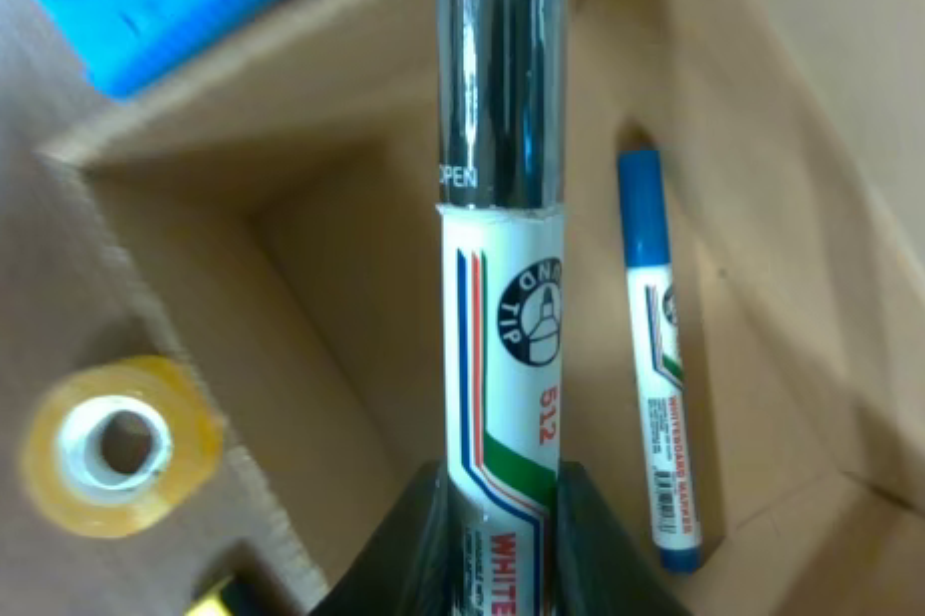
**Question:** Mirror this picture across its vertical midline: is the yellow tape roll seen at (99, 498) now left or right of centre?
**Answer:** Right

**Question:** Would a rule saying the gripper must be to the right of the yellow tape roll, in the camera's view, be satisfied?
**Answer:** Yes

